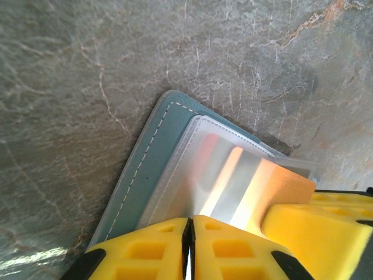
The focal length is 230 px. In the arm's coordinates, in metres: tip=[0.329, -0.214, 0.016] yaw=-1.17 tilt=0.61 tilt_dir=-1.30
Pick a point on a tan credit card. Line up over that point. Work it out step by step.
Tan credit card: at (285, 187)
Where the gripper would land: (176, 213)
Offset right in the image: about 0.053 m
Offset up in the image: about -0.002 m
Image right, in the arm's axes = (cos(yaw), sin(yaw)) = (cos(-1.17), sin(-1.17)) = (0.390, -0.921)
Image up, in the arm's axes = (-sin(yaw), cos(yaw)) = (0.921, 0.390)
Move = offset right * image right + offset up * image up = 0.053 * (0.390, -0.921) + (-0.002) * (0.921, 0.390) = (0.019, -0.050) m
Goal = tip + move = (0.329, -0.214) + (0.019, -0.050) = (0.348, -0.264) m
Length of the move = sqrt(0.019^2 + (-0.050)^2) = 0.053 m
Already lined up (within 0.02 m)? 0.053 >= 0.02, so no
